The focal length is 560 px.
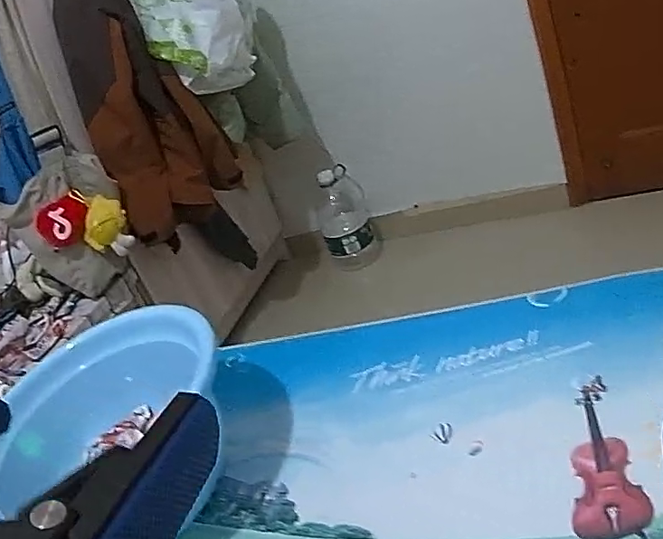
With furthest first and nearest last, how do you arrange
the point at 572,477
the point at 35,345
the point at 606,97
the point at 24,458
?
the point at 606,97, the point at 35,345, the point at 24,458, the point at 572,477

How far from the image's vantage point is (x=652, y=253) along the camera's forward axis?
1277 millimetres

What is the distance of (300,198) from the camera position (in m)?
1.946

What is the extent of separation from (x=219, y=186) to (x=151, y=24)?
1.446 feet

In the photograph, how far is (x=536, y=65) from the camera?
144.6 centimetres

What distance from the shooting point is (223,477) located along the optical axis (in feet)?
1.364

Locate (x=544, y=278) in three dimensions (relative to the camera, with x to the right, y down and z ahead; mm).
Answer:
(560, 29, 1390)

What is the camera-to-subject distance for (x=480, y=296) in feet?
4.733

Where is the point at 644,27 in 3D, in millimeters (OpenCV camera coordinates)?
(856, -684, 1262)

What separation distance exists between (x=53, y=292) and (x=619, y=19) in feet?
5.499

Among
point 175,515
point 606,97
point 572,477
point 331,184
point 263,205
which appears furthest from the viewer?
point 263,205

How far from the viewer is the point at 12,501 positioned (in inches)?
14.14

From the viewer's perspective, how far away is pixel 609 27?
1.299 m

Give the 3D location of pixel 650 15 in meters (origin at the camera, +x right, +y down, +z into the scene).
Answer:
(0.867, -0.714, 1.236)

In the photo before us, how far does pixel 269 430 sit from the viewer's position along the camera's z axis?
1.464 feet

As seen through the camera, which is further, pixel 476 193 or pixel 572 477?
pixel 476 193

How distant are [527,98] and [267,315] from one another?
3.462 feet

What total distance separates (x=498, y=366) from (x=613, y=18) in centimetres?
133.2

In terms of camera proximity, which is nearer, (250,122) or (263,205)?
(250,122)

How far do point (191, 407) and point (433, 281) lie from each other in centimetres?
151.5

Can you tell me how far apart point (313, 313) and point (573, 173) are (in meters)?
0.917

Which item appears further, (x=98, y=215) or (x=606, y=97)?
(x=606, y=97)

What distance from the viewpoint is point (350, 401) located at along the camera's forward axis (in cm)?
44.1
